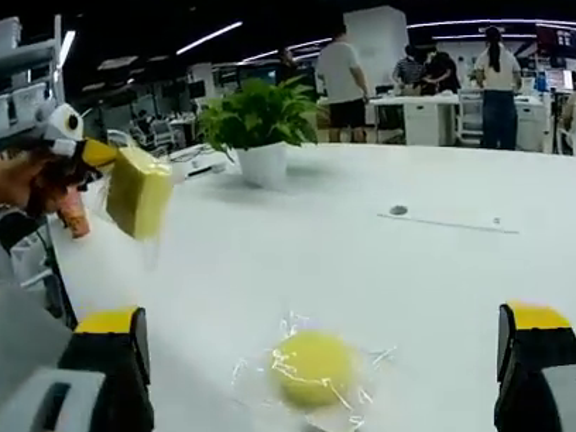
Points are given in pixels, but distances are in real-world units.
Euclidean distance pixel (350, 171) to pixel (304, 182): 6.1 inches
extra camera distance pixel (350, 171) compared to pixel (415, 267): 19.0 inches
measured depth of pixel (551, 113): 81.6 inches
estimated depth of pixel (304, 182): 34.3 inches
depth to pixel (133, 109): 210.9 inches
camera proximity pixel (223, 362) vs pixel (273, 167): pixel (223, 362)
